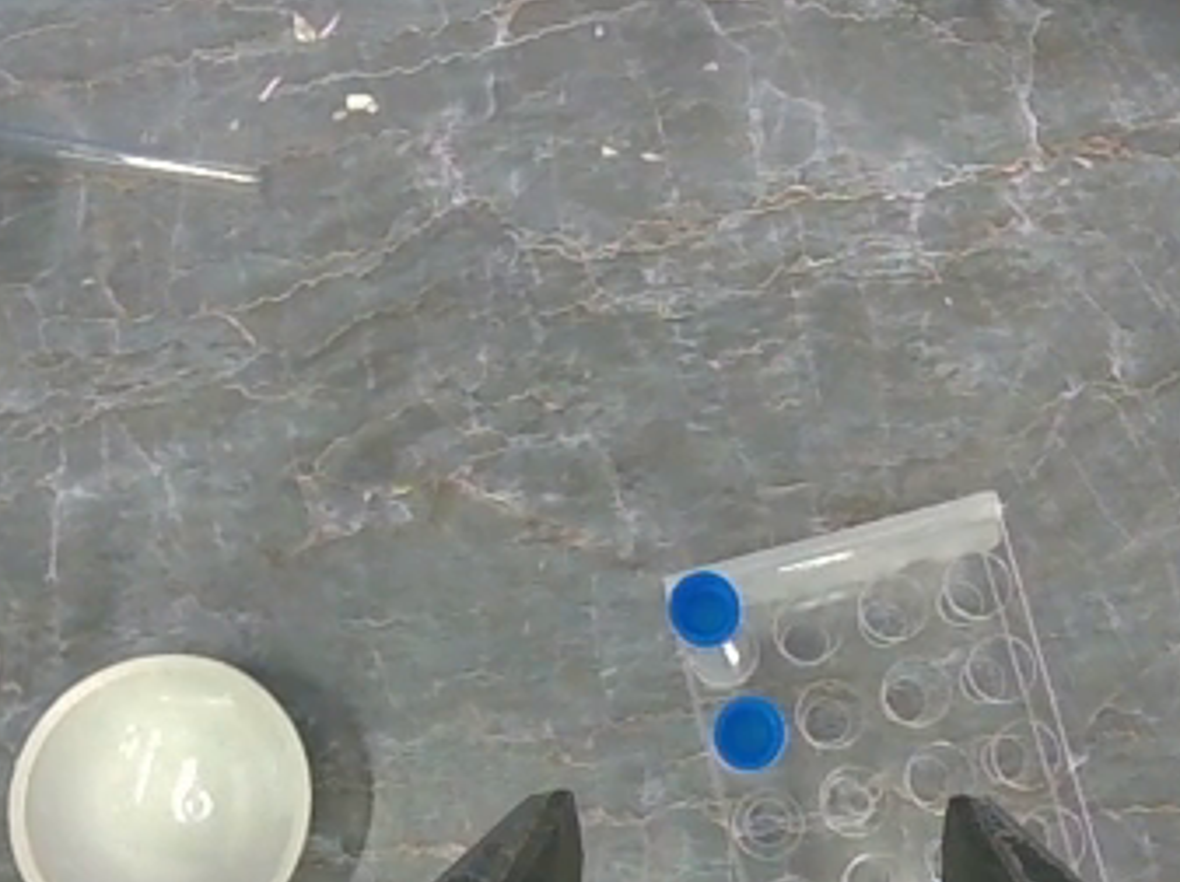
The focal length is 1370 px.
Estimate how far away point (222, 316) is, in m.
0.336
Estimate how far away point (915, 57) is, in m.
0.348
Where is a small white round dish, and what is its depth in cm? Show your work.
Pixel: (162, 803)
Edges: (8, 808), (313, 808)
Size in pixels = 313 - 8 = 305 px
Actual size ≈ 6.6 cm
Depth = focal length × actual size / size in pixels = 1370 × 6.6 / 305 = 29.6 cm
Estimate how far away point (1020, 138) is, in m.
0.345
